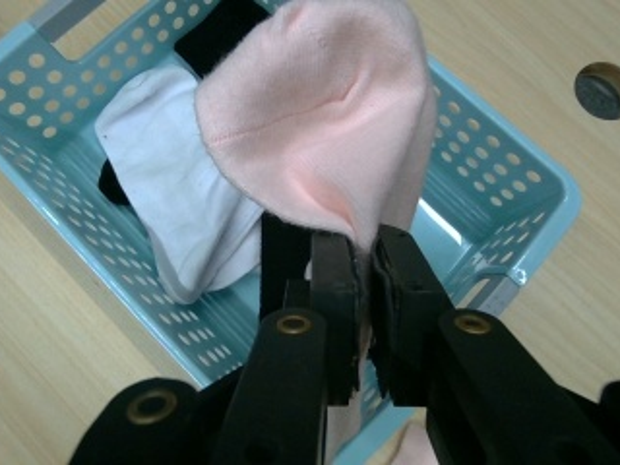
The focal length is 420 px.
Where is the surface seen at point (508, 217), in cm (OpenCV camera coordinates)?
(13.2, -1.0, 27.5)

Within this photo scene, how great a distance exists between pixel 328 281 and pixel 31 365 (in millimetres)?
290

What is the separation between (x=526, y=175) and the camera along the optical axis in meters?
0.239

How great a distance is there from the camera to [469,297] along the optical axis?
0.863 feet

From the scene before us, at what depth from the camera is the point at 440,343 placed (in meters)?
0.068

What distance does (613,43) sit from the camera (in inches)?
12.86

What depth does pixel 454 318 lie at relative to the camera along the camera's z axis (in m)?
0.071

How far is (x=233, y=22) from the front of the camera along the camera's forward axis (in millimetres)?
319

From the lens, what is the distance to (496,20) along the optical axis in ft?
1.085

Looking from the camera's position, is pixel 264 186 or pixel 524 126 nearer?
pixel 264 186

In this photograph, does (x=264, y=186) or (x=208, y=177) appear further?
(x=208, y=177)

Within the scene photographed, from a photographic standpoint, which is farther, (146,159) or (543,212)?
(146,159)

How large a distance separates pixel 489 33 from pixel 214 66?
21.7 centimetres

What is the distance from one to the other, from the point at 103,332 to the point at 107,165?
0.381 feet

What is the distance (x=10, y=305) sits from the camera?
29.3cm

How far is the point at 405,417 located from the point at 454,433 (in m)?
0.145

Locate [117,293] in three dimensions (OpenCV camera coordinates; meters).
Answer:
(-0.095, 0.030, 0.210)

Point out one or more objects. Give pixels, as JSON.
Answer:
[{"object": "soft pink fabric sock", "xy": [318, 117]}]
